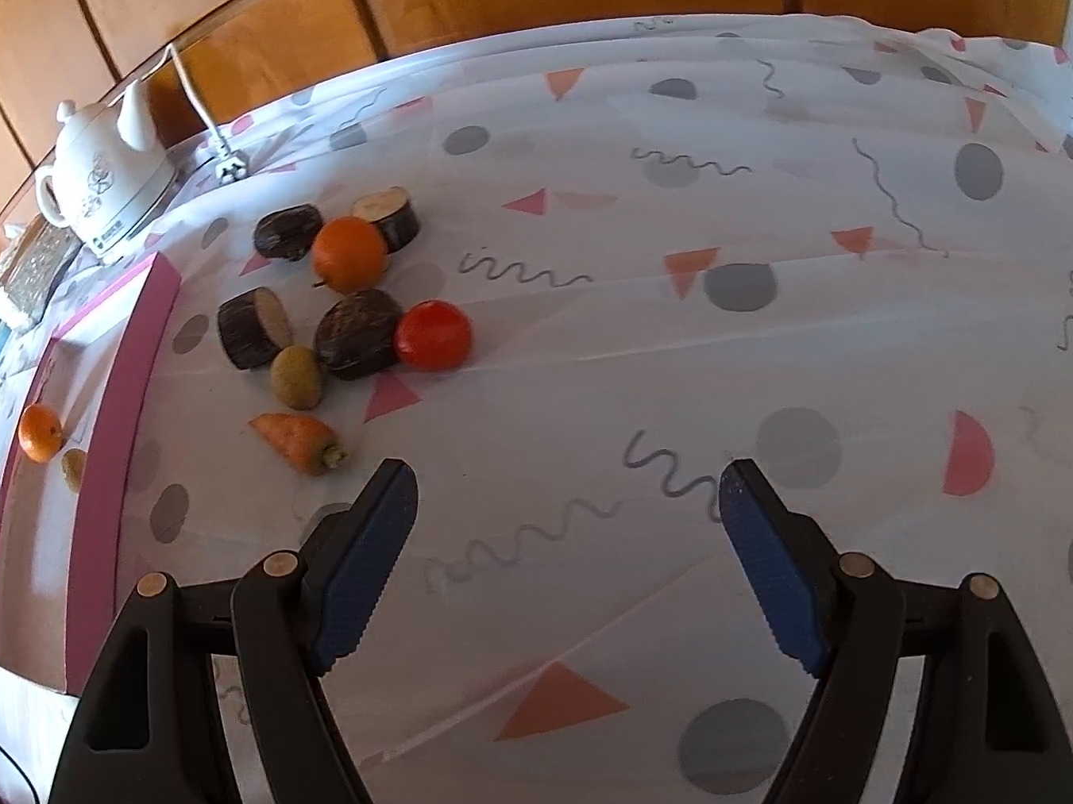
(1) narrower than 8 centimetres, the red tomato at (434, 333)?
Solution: Yes.
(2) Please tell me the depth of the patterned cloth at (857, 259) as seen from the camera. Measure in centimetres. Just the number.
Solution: 19.1
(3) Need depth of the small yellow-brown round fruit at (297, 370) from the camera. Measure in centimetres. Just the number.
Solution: 18.2
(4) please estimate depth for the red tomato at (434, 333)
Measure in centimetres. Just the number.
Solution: 18.3
